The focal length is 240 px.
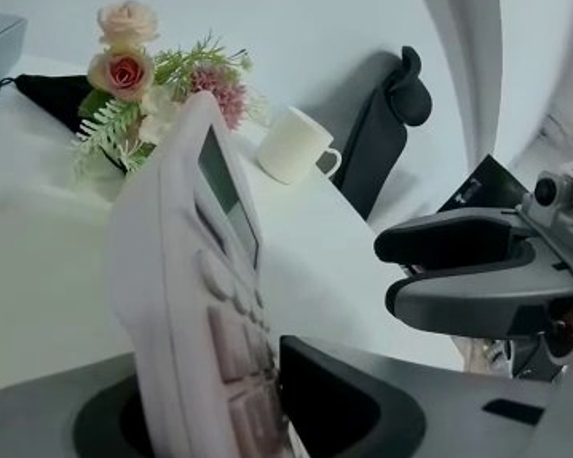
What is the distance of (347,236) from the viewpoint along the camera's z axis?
376 millimetres

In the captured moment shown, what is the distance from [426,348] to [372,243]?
0.193 m

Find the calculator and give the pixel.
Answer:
(198, 278)

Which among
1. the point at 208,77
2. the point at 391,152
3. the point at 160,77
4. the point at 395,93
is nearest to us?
the point at 160,77

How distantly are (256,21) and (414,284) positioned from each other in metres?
0.529

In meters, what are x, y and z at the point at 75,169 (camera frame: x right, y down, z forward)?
(-0.142, -0.041, 0.124)

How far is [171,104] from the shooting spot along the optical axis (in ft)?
0.465

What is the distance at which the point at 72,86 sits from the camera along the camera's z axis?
0.186 meters

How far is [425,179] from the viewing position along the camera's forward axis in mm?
1662

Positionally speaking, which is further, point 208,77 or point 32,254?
point 208,77

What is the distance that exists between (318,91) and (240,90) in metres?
0.515

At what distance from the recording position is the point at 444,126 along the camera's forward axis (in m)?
1.204

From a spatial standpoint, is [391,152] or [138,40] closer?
[138,40]

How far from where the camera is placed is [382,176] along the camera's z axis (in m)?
0.879

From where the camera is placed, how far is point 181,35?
332mm

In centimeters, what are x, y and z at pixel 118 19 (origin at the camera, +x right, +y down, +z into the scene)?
(-9.6, -12.9, 9.5)

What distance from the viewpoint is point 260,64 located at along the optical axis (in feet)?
1.529

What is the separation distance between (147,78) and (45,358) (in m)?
0.168
